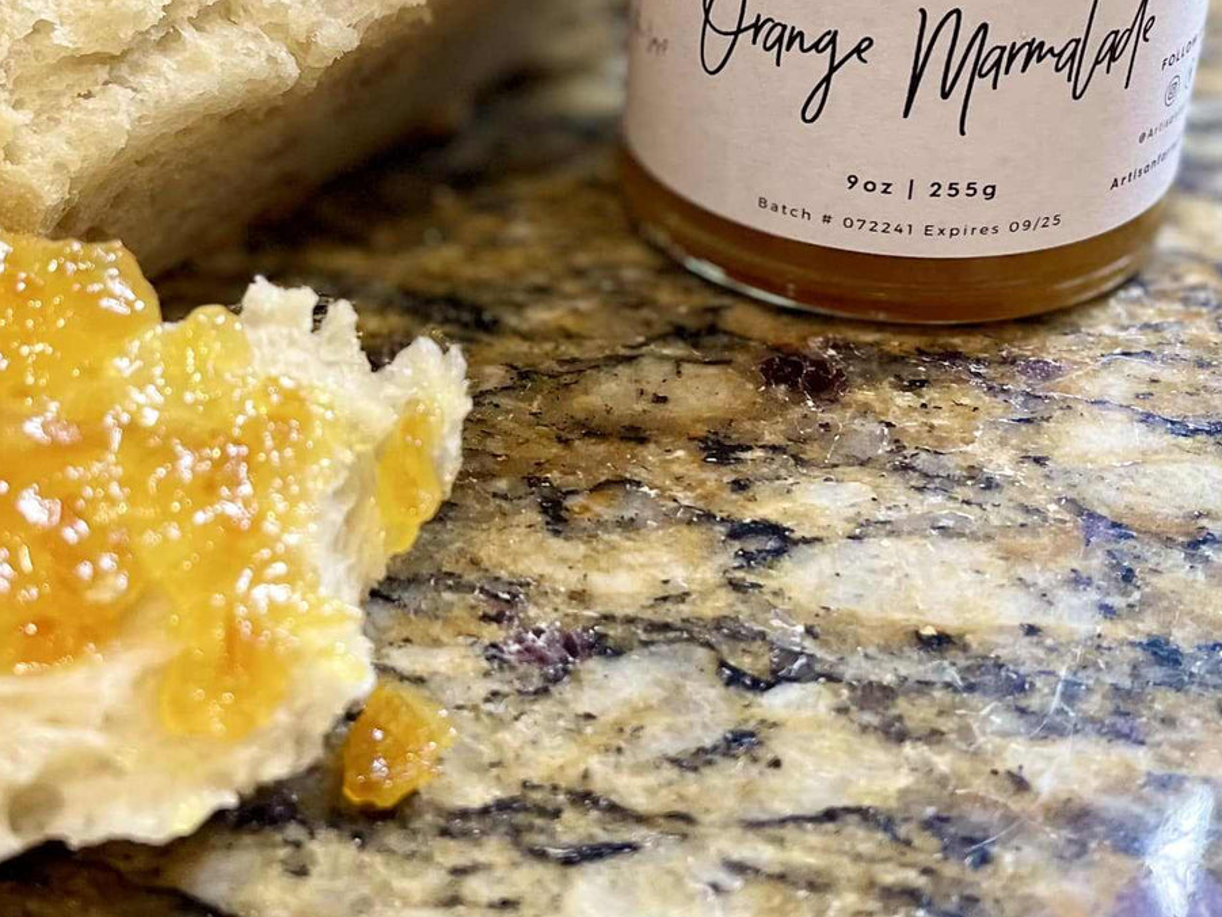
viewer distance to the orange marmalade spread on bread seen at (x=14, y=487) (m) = 0.294
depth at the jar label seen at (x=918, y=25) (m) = 0.334
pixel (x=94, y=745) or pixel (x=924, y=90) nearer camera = pixel (x=94, y=745)
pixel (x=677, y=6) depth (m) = 0.355
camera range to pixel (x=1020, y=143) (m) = 0.340
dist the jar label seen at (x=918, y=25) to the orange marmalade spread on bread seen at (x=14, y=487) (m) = 0.118
